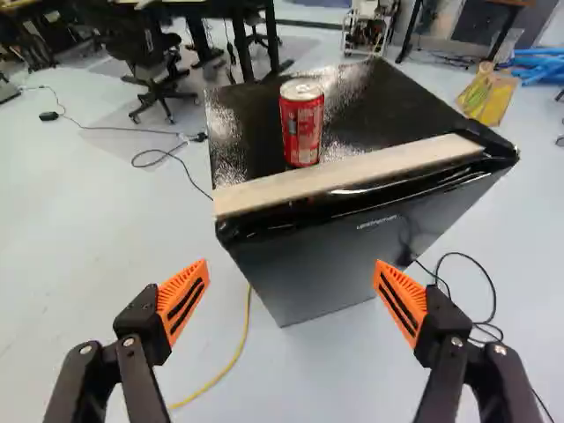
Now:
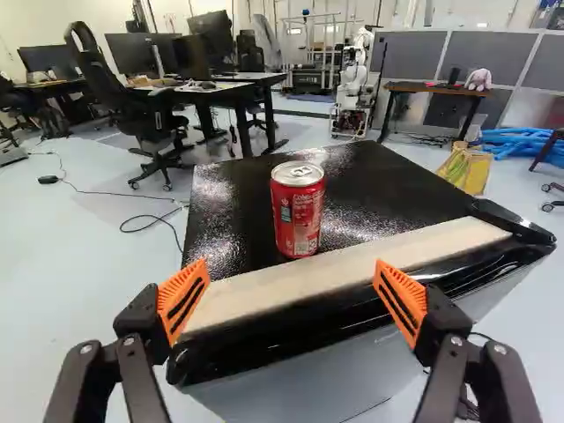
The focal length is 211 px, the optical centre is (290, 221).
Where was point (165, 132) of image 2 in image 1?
[157, 55]
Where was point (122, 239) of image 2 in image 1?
[135, 175]
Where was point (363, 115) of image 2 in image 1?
[382, 26]
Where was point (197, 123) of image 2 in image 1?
[190, 42]
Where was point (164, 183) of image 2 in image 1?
[165, 115]
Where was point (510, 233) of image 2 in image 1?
[484, 148]
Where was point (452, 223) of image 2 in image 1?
[436, 138]
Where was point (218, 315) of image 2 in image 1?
[245, 203]
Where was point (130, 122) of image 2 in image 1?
[119, 45]
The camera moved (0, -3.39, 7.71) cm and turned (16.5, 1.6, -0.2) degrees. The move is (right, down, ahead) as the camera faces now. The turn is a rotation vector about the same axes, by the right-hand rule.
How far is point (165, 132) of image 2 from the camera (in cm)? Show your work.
Same point in image 1: (157, 55)
Lens distortion: small
With the camera's turn undone = (157, 55) rotated by (-16.5, -1.6, 0.2) degrees = (171, 135)
Parallax in x = 171 - 165 = 6 px, too small to triangulate
Depth by eye ~ 165.4 cm
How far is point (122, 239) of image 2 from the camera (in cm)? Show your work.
Same point in image 1: (135, 175)
Lens distortion: small
With the camera's turn undone = (135, 175) rotated by (-16.5, -1.6, 0.2) degrees = (129, 236)
Parallax in x = 129 - 122 = 7 px, too small to triangulate
Depth by eye ~ 143.0 cm
